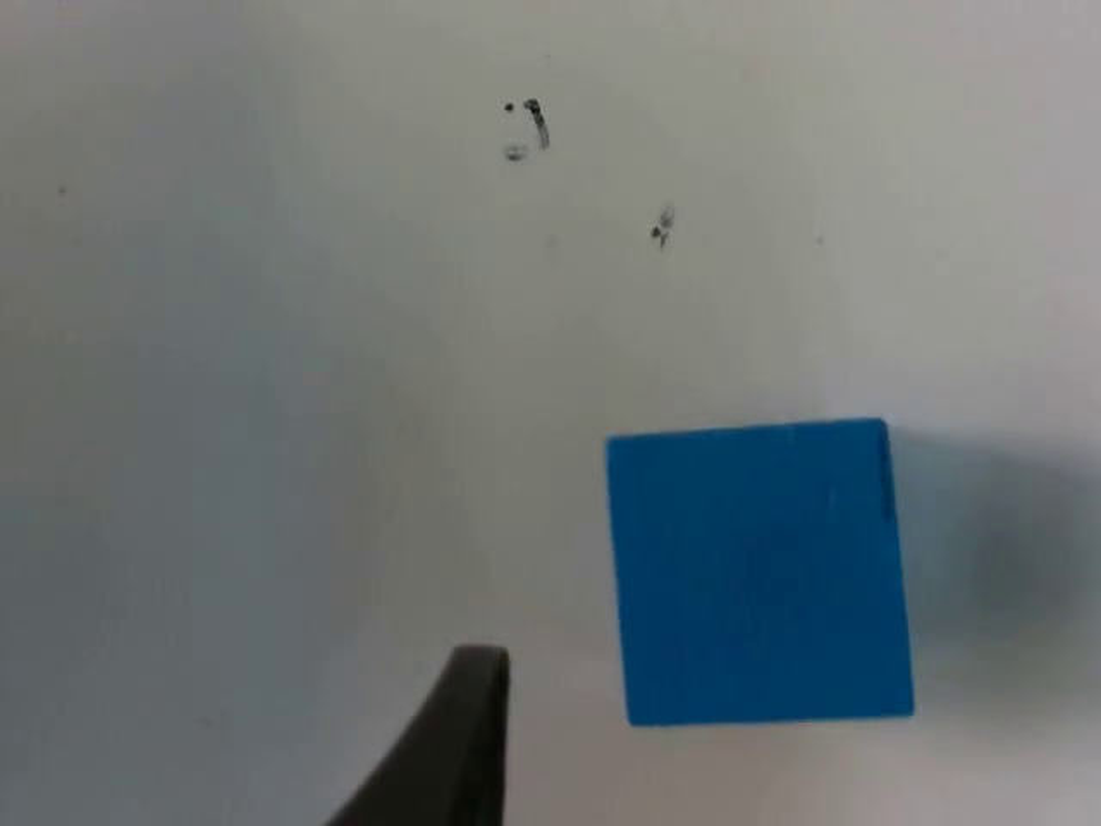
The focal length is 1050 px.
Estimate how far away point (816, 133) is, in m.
0.231
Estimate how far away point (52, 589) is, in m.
0.253
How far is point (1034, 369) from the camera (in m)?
0.223
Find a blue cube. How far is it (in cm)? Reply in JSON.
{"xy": [754, 534], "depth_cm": 18.0}
